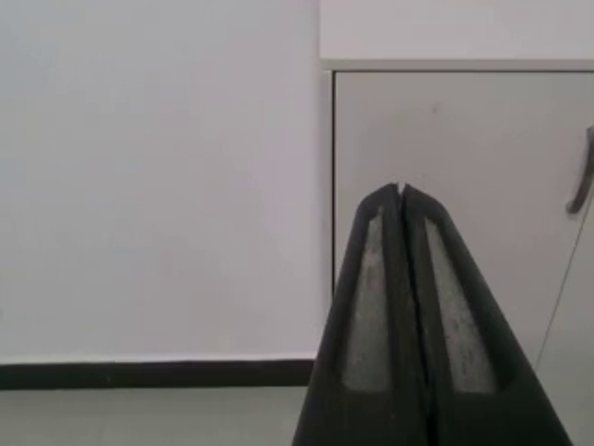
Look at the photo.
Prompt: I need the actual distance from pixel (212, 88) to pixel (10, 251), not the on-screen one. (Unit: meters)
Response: 0.391 meters.

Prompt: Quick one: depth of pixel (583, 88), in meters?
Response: 0.435 meters.

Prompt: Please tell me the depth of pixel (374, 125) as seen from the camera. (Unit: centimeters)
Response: 45.0 centimeters.

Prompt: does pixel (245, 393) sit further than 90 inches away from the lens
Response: Nope.

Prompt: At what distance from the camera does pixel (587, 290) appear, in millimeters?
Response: 568 millimeters.

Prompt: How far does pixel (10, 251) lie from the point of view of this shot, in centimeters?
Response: 87.9 centimeters.

